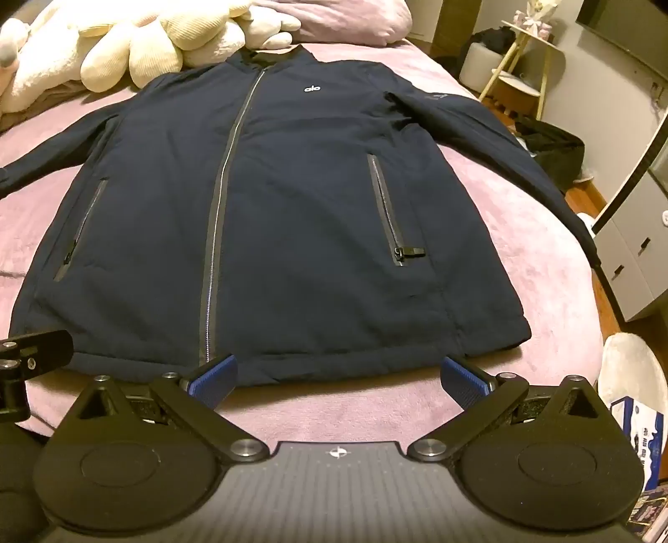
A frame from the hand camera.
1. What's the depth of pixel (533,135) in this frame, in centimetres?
148.0 centimeters, roughly.
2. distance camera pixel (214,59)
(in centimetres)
The depth is 58.0 centimeters.
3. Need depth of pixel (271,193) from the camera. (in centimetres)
Pixel (271,193) sits about 31.4 centimeters away.
